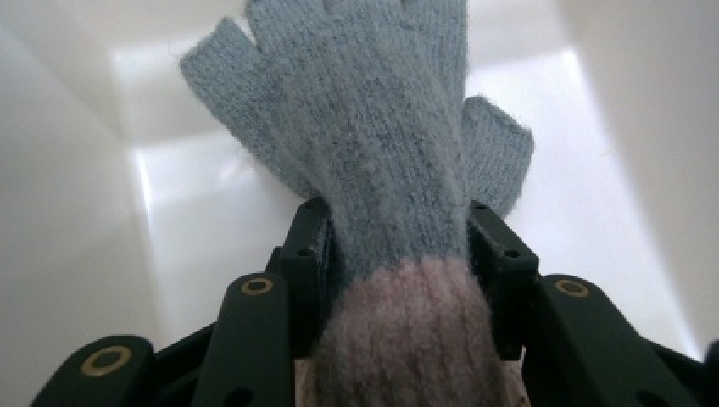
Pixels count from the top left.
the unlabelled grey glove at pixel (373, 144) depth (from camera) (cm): 8.9
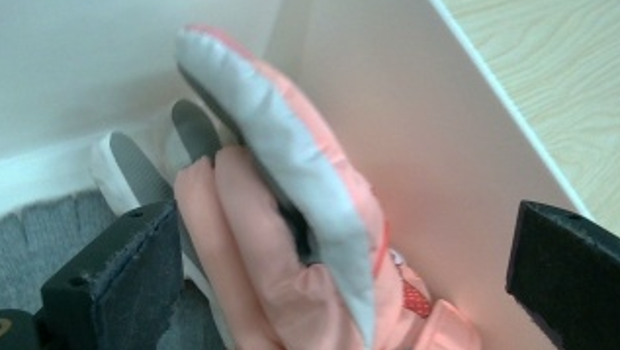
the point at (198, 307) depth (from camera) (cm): 21.5
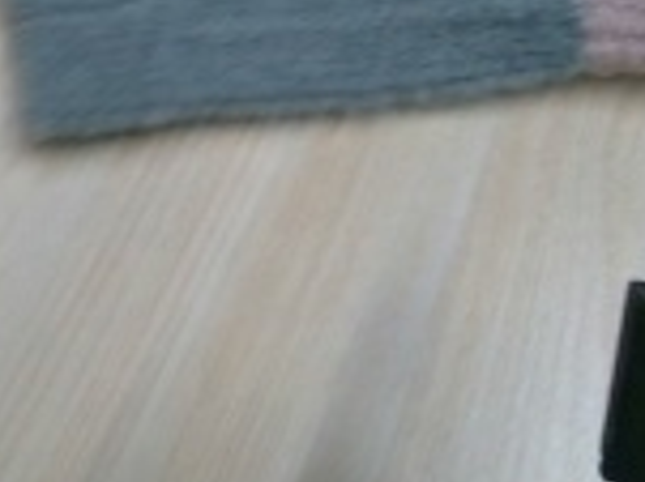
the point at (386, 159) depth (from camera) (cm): 16.6
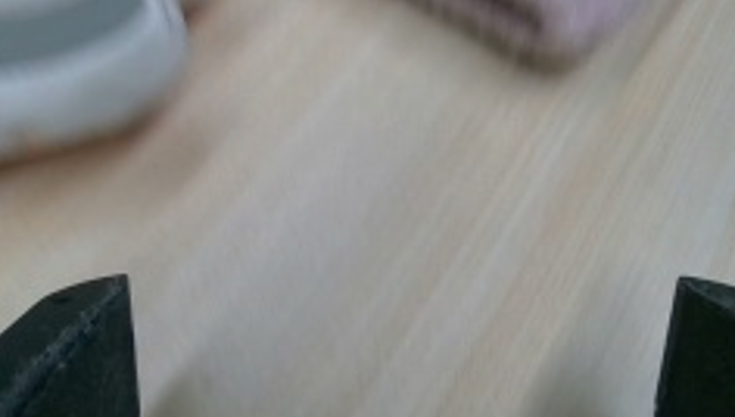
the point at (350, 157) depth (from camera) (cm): 14.6
